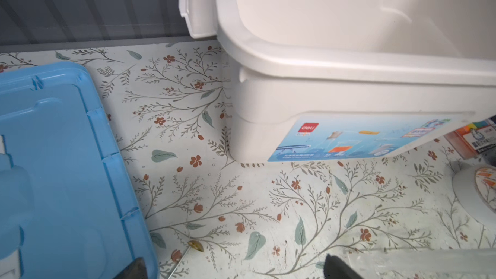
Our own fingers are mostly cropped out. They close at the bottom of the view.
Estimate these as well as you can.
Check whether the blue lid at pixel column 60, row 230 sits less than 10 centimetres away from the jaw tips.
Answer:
No
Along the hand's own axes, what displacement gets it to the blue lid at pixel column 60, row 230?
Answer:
Left by 18.2 centimetres / down by 5.7 centimetres / forward by 8.3 centimetres
